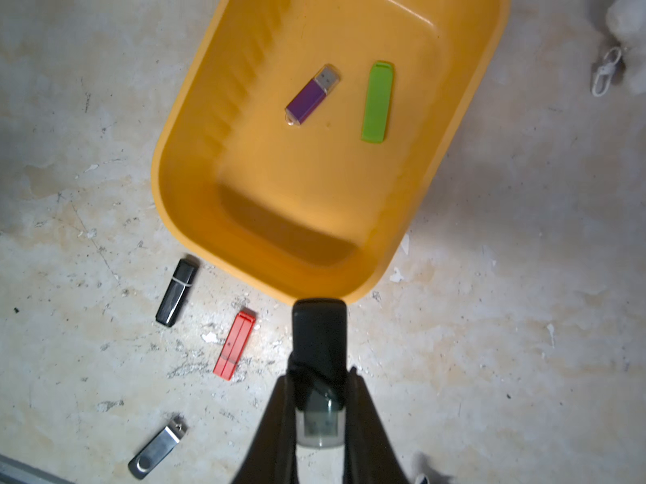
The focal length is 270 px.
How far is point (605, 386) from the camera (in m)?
0.226
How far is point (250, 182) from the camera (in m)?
0.235
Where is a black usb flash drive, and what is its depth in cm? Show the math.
Pixel: (319, 334)
Opposite edges: (288, 373), (347, 373)
Size in pixels = 347 - 288 = 59 px
True size ≈ 1.8 cm
Depth = focal length × true size / size in pixels = 270 × 1.8 / 59 = 8.2 cm
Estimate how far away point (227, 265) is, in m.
0.175
